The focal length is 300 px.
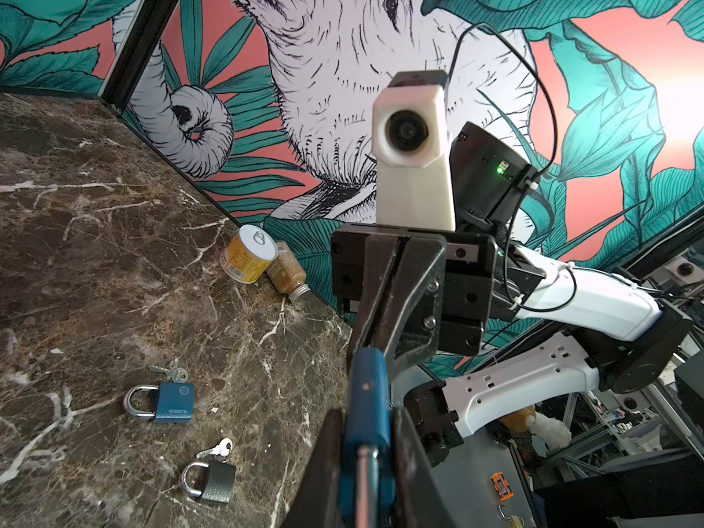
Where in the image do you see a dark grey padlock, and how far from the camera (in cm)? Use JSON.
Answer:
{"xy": [210, 478], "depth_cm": 30.5}

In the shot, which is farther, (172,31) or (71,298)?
(172,31)

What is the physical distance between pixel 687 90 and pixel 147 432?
93.4 cm

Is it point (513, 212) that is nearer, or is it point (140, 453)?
point (513, 212)

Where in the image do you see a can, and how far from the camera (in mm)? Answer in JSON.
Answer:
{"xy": [248, 253], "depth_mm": 491}

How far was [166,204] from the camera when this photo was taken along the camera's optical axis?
515mm

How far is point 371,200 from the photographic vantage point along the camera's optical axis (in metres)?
0.647

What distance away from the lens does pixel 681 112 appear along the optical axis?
50.7 cm

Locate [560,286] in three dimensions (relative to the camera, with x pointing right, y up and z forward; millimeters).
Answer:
(214, -21, 293)

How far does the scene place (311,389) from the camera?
1.581ft

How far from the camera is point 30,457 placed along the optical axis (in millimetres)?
244

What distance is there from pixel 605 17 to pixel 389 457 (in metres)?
0.721

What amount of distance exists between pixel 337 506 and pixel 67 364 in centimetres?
35.5

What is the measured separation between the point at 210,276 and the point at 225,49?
0.418m

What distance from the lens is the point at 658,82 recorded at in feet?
1.614

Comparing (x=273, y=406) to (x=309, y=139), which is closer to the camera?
(x=273, y=406)

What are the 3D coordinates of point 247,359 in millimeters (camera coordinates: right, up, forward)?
(-148, -127, 434)

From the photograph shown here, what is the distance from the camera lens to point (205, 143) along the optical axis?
64.8 cm

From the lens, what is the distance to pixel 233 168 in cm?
66.1

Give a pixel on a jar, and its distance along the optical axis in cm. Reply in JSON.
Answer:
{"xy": [287, 272], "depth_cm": 55.7}
